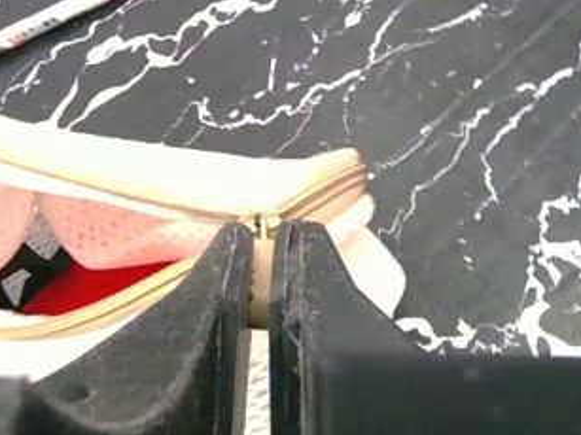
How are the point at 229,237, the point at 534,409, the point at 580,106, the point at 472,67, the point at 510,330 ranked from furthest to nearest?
1. the point at 472,67
2. the point at 580,106
3. the point at 510,330
4. the point at 229,237
5. the point at 534,409

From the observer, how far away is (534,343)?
294 mm

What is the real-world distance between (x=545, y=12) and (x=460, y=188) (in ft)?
0.285

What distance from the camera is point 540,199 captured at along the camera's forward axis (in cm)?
31.1

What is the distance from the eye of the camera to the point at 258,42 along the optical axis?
1.259 feet

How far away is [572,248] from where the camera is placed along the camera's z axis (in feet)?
0.987

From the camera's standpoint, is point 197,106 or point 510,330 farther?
point 197,106

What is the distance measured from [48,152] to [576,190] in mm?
216

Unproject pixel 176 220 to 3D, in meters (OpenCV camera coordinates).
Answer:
(-0.021, 0.000, 0.156)

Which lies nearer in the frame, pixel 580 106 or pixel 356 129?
pixel 580 106

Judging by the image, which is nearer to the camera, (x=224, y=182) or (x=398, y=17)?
(x=224, y=182)

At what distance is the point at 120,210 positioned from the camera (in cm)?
16.2

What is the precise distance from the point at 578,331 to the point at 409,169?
0.091 m

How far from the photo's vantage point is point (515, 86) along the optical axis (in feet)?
1.088

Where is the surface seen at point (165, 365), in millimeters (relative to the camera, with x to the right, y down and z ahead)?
(-12, 14, 82)

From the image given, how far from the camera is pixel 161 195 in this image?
0.154 m

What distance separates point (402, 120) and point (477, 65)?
40mm

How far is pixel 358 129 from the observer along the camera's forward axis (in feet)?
1.145

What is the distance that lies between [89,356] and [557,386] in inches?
2.41

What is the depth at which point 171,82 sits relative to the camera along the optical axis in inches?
15.45

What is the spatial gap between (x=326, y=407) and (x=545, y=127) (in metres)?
0.300

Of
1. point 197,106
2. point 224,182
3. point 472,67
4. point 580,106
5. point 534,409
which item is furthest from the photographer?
point 197,106

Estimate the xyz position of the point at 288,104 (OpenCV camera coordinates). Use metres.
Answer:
(-0.001, -0.051, 0.365)
